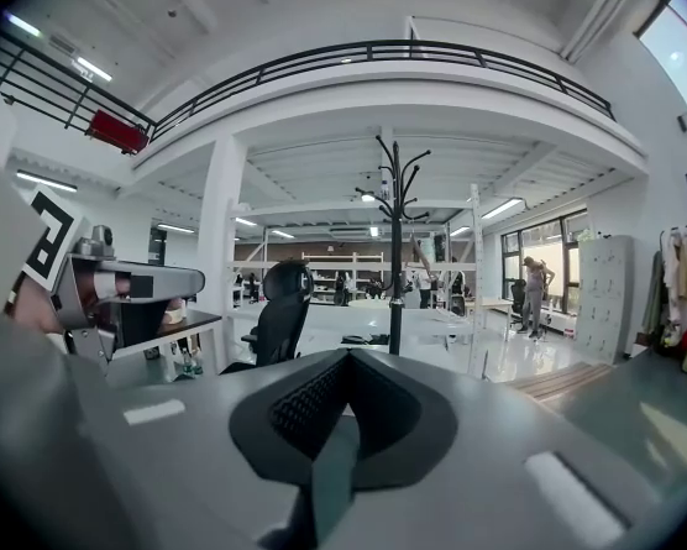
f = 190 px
From where the picture was taken, the rack @ <394, 258> is about 0.79 m away.
The depth of point <299, 195> exceeds that of point <376, 162> by 1.27 m.
In this image, the depth of point <328, 118> is roughly 1.22 m.
The 3D distance between point <487, 205> and the rack @ <394, 258> comes to 3.56 m.
Point <328, 118> and point <376, 162> sit about 1.20 m from each other.
Looking through the camera, point <507, 189> is about 2.25 m away.
The estimated depth of point <230, 167> from the camera is 1.42 m.
